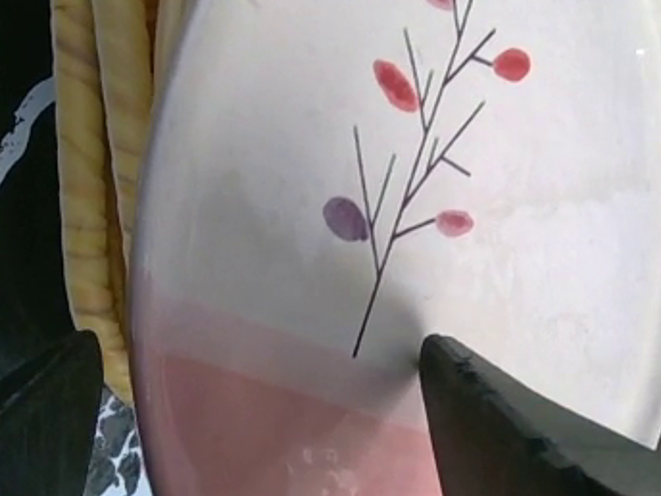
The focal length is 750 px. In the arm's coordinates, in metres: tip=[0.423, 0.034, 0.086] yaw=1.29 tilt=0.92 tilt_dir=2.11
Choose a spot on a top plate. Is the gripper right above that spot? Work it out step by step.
Top plate: at (429, 154)
Spot straight below the gripper: (266, 354)
Error right in the picture ≈ 0.033 m
Error up in the picture ≈ 0.039 m
Picture right, in the arm's axes = (cos(yaw), sin(yaw)) = (cos(1.29), sin(1.29)) = (0.277, 0.961)
Picture up, in the arm's axes = (-sin(yaw), cos(yaw)) = (-0.961, 0.277)
Move = error right × picture right + error up × picture up = 0.033 × (0.277, 0.961) + 0.039 × (-0.961, 0.277) = (-0.028, 0.043) m
Goal = tip + move = (0.423, 0.034) + (-0.028, 0.043) = (0.395, 0.077) m
Length of the move = √((-0.028)² + 0.043²) = 0.051 m
Lined up (within 0.02 m)? 0.051 ≥ 0.02, so no
